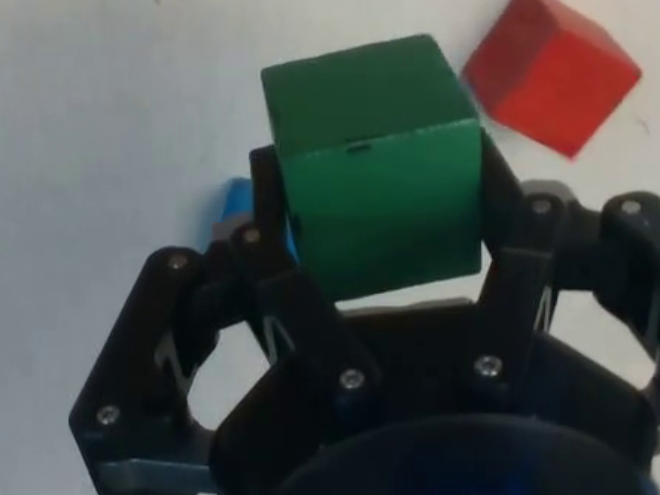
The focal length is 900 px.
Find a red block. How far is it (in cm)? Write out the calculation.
Position in the image: (550, 70)
Opposite edges: (489, 31), (608, 116)
Size in pixels = √((608 - 489)² + (116 - 31)²) = 146 px
Actual size ≈ 6.8 cm
Depth = focal length × actual size / size in pixels = 900 × 6.8 / 146 = 41.9 cm
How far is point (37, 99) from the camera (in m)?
0.437
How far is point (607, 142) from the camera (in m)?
0.479
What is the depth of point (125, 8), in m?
0.412
